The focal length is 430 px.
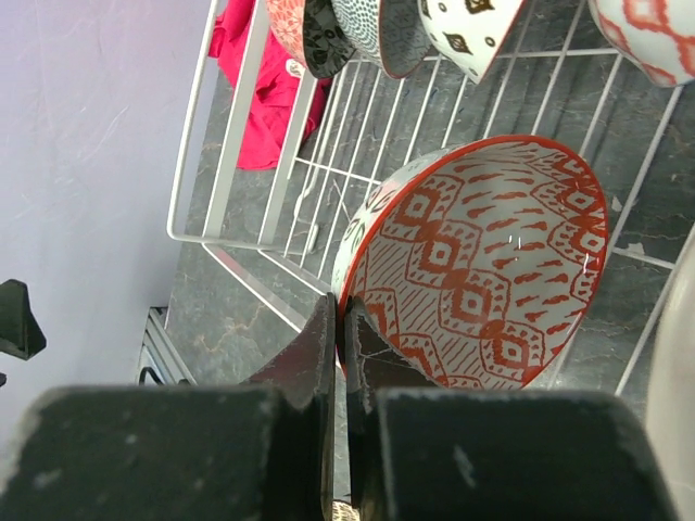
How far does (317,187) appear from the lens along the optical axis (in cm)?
41.5

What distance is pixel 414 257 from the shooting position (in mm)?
176

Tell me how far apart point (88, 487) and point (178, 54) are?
29.76 inches

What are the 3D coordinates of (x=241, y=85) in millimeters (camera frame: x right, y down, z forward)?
(-81, -136, 324)

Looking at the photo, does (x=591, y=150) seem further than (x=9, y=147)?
No

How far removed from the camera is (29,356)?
339 millimetres

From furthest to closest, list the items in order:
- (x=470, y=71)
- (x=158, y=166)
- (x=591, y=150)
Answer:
(x=158, y=166) → (x=591, y=150) → (x=470, y=71)

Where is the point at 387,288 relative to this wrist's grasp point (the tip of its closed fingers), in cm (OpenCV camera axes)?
(1.8, -0.6, 2.1)

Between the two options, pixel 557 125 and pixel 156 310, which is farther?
pixel 156 310

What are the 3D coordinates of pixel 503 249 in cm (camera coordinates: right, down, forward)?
(7.1, -0.6, 19.1)

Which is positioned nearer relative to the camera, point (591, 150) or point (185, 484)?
point (185, 484)

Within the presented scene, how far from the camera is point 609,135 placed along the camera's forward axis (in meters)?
0.22

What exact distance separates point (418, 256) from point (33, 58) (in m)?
0.64

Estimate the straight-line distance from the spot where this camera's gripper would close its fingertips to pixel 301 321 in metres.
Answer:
0.11

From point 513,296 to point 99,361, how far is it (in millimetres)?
791

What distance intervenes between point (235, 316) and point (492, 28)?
1.457 ft

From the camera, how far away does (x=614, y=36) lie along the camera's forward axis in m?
0.15

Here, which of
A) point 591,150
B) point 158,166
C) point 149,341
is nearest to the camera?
point 591,150

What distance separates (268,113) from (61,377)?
61.3 cm

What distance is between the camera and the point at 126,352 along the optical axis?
31.02 inches

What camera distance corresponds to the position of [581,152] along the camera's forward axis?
0.758 feet

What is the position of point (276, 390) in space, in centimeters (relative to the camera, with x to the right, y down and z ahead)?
(-0.6, 1.1, 3.5)

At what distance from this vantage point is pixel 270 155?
1.554 feet

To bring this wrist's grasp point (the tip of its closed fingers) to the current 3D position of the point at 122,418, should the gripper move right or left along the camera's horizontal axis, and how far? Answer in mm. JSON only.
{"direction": "left", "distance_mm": 16}

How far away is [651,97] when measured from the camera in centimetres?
20.9

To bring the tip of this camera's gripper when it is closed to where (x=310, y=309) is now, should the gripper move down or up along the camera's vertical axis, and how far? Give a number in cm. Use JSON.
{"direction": "down", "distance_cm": 3.0}

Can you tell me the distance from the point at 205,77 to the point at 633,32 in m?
0.65
